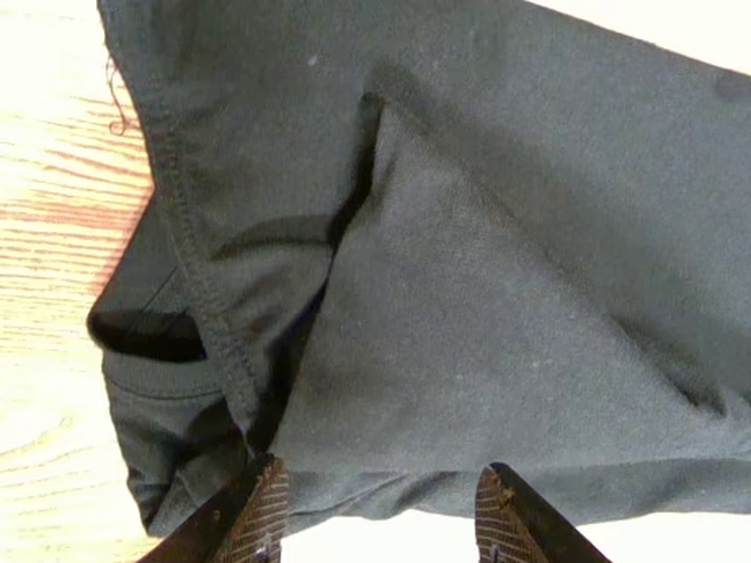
Along the gripper's pointing direction, would the black garment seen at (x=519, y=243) lie beyond a 0.057m advance? Return JSON.
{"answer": true}
The black garment is the target. How far do I shift sideways and vertically to align, in m? Return JSON. Count right and up as positive.
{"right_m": 0.050, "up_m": 0.003}
